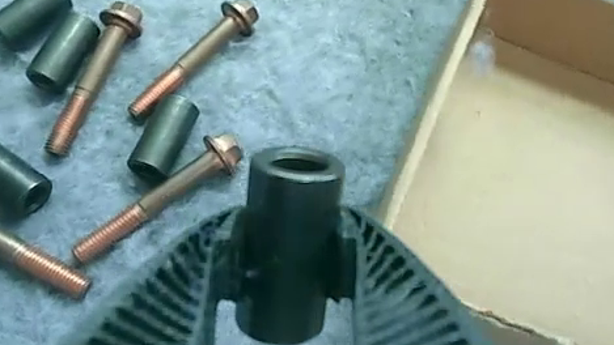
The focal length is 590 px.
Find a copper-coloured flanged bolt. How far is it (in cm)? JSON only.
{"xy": [223, 153], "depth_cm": 24.2}
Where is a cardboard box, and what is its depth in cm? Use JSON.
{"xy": [555, 190], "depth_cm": 26.7}
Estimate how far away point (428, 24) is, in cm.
30.6
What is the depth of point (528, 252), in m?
0.250
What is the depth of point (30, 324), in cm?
21.6
